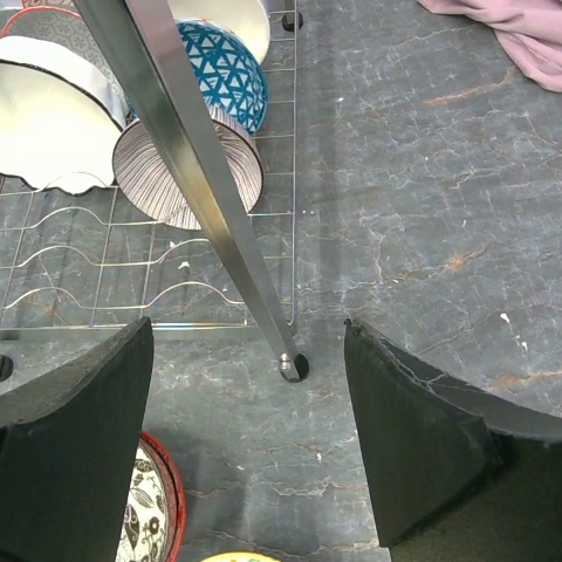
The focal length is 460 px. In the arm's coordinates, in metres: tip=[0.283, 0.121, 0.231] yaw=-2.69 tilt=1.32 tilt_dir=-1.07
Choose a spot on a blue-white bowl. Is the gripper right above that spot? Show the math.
Blue-white bowl: at (231, 76)
Spot straight below the gripper: (301, 422)
Error right in the image ≈ -0.037 m
Error up in the image ≈ 0.258 m
Image right, in the arm's axes = (cos(yaw), sin(yaw)) = (cos(-2.69), sin(-2.69)) = (-0.900, -0.436)
Image up, in the arm's axes = (-sin(yaw), cos(yaw)) = (0.436, -0.900)
Move = error right · image right + error up · image up = -0.037 · (-0.900, -0.436) + 0.258 · (0.436, -0.900) = (0.146, -0.216) m
Target = tip + move = (0.283, 0.121) + (0.146, -0.216) = (0.429, -0.095) m
Distance to move = √(0.146² + (-0.216)²) = 0.261 m
Lined up (within 0.02 m)? 0.261 ≥ 0.02, so no
